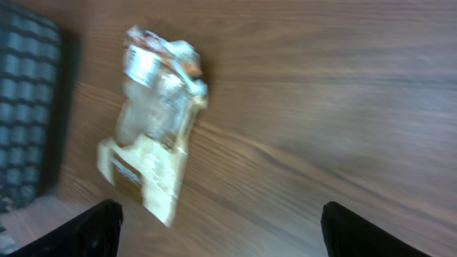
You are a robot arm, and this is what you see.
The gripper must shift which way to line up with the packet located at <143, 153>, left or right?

Left

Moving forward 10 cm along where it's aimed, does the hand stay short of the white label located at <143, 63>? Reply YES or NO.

YES

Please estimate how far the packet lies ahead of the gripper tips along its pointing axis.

17.2 cm

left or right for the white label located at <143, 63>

Left

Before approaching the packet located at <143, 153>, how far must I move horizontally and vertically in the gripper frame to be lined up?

Left: 10.2 cm and down: 7.6 cm

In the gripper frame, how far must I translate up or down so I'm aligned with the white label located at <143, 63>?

Up: 2.5 cm

